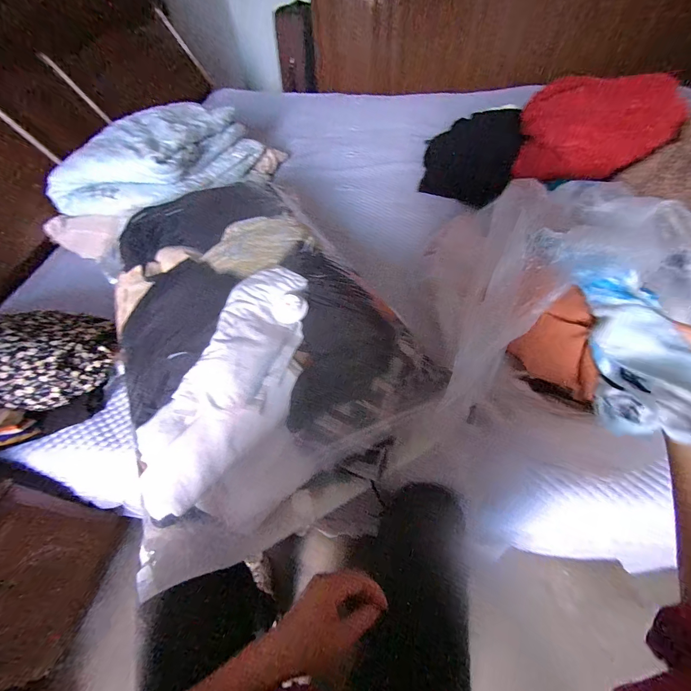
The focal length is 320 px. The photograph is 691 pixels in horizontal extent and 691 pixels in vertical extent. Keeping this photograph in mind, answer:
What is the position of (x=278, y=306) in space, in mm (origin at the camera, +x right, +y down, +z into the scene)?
(-102, -59, 484)

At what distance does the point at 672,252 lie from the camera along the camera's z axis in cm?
45.1

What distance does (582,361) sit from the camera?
318 mm

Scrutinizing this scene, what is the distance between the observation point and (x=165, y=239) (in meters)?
0.667

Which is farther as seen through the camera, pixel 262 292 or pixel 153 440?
pixel 262 292

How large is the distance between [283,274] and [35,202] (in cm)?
85.1

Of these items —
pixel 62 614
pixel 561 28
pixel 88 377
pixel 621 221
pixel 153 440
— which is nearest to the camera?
pixel 153 440

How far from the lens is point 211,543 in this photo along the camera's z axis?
16.21 inches

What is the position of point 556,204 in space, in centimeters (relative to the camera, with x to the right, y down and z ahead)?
(35.0, -23.3, 52.9)

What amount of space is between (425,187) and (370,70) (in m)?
1.245

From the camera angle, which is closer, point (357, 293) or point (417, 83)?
point (357, 293)

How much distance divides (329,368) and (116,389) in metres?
0.438

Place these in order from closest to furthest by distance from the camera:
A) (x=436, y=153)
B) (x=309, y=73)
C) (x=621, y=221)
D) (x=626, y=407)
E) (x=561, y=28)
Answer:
1. (x=626, y=407)
2. (x=621, y=221)
3. (x=436, y=153)
4. (x=561, y=28)
5. (x=309, y=73)

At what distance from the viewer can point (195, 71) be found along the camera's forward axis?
1.612m

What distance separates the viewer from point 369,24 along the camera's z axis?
1.656 metres

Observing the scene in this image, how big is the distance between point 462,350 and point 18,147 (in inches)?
42.94

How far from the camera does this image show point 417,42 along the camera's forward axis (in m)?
1.669

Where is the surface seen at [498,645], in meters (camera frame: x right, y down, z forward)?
(0.368, 0.721, 0.762)

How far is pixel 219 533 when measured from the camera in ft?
1.366

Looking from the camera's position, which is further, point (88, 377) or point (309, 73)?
point (309, 73)

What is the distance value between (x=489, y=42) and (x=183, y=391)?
219.2cm

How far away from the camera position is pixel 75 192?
838mm

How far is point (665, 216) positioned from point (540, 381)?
31.7 centimetres
